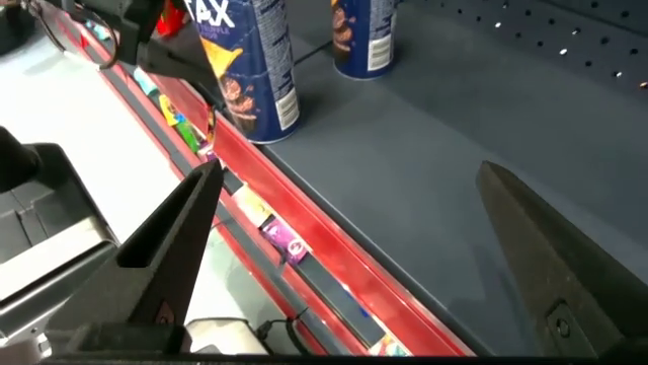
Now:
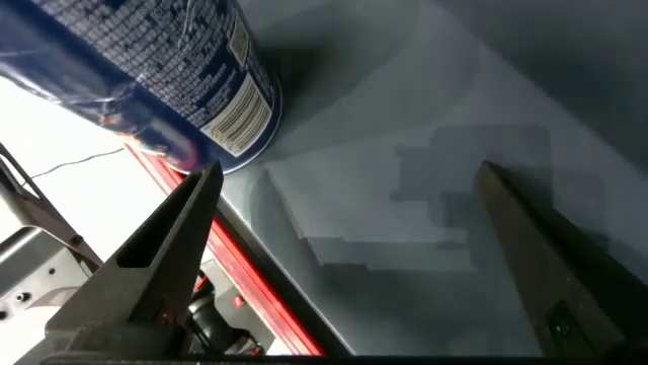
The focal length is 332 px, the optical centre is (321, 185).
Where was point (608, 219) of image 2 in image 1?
[451, 148]
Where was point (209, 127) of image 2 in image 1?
[278, 102]
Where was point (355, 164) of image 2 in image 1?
[337, 134]
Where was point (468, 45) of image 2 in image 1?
[386, 92]
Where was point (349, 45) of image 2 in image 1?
[333, 93]
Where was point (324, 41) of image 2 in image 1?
[322, 92]
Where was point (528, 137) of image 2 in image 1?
[414, 122]
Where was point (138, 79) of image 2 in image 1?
[265, 71]
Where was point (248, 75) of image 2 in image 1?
[294, 88]
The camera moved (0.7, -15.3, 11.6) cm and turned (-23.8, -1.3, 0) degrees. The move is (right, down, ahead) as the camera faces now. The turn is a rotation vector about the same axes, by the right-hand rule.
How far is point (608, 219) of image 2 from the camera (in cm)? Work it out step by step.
In image 1: (451, 148)
Lens distortion: small
With the camera's turn undone = (451, 148) rotated by (23.8, 1.3, 0) degrees = (480, -9)
Shift in y = -9 - 219 = -228 px
Pixels from centre = -9 - 185 = -194 px
Depth = (focal length * move down - pixels from centre * move ahead) / shift = (332 * (-15.3) - (-194) * 11.6) / (-228) = (-5079.6 - (-2250.4)) / (-228) = -2829.2 / (-228) = 12.4 cm
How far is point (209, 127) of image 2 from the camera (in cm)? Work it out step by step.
In image 1: (278, 102)
Lens distortion: small
With the camera's turn undone = (278, 102) rotated by (23.8, 1.3, 0) degrees = (277, -72)
Shift in y = -72 - 127 = -199 px
Pixels from centre = -72 - 185 = -257 px
Depth = (focal length * move down - pixels from centre * move ahead) / shift = (332 * (-15.3) - (-257) * 11.6) / (-199) = (-5079.6 - (-2981.2)) / (-199) = -2098.4 / (-199) = 10.5 cm
